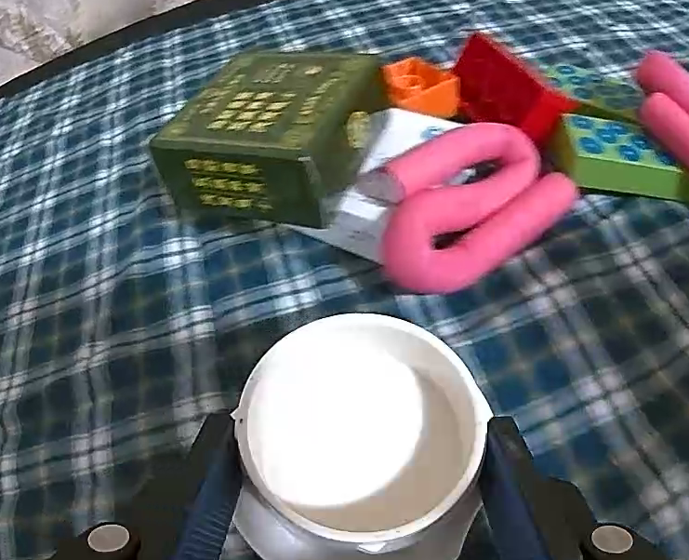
### Is the distance from the camera to the point at (307, 440) smaller than the distance from the camera to the green box located at (263, 137)? Return a boolean.
True

### distance from the point at (656, 1) to the white box located at (364, 223) in millimetres?
311 millimetres

### Is a white round cup visible? Return a boolean.
True

### Would the point at (205, 147) be more than 220 millimetres from the camera in this shot? Return a boolean.
False

### Let me know the depth of the point at (437, 211). Give it in millimetres.
176 millimetres

